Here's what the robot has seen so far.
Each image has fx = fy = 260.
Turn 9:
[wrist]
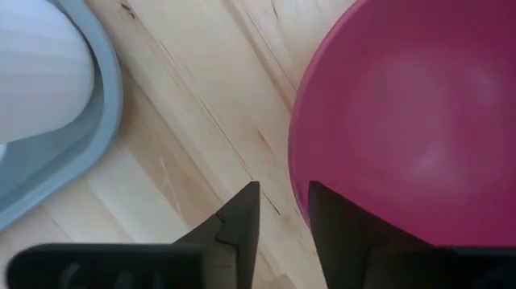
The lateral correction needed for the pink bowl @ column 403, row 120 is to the right.
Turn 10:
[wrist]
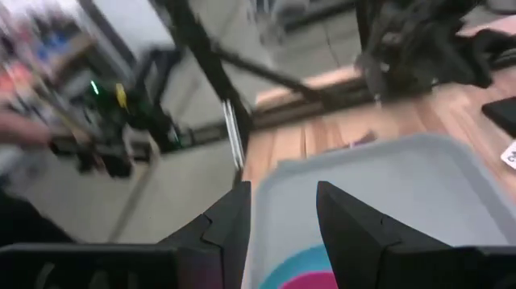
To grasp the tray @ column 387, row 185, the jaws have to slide right.
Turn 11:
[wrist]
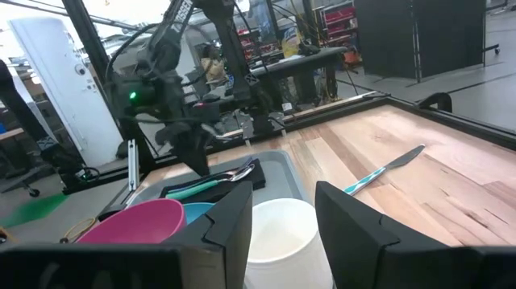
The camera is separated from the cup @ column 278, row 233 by 9 in.
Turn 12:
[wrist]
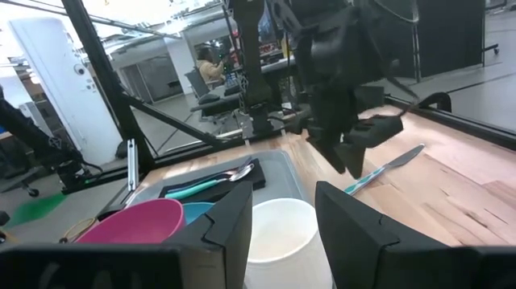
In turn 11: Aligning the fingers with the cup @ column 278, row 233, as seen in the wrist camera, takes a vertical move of 4 in down.
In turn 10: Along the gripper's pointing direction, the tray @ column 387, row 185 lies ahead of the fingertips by 11 in.
